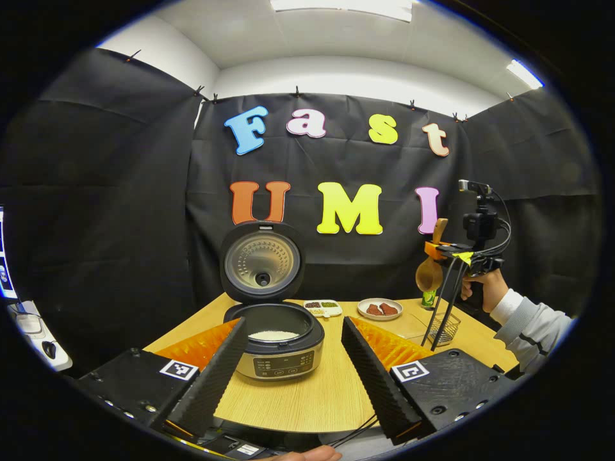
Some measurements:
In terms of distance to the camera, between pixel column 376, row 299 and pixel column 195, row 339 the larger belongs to pixel column 376, row 299.
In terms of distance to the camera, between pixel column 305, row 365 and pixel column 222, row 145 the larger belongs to pixel column 222, row 145.
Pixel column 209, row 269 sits 0.95 m from the camera.
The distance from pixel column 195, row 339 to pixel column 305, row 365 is 0.34 m.
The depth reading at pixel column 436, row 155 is 0.94 m.
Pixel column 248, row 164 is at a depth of 0.98 m.
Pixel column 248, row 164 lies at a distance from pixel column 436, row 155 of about 1.06 m.
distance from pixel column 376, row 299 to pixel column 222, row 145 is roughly 1.19 m
